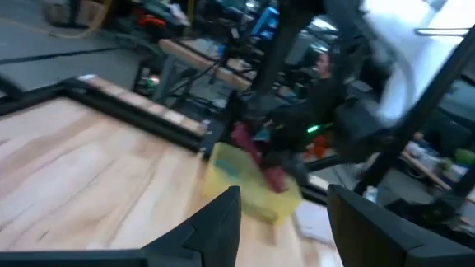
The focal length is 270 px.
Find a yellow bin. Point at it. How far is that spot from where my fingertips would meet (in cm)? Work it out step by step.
Where the fingertips would meet: pixel (284, 197), depth ≈ 11.0 cm
Yellow bin: pixel (234, 170), depth ≈ 52.2 cm
Forward = object depth - fingertip depth = 52.2 - 11.0 = 41.2 cm
Right of the fingertips ≈ -6.0 cm
Down from the fingertips ≈ 1.8 cm
Total distance = sqrt(forward^2 + right^2 + down^2) = sqrt(41.2^2 + (-6.0)^2 + 1.8^2) = 41.7 cm
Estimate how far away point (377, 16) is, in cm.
375.9
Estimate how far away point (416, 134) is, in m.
0.61
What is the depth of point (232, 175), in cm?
49.0
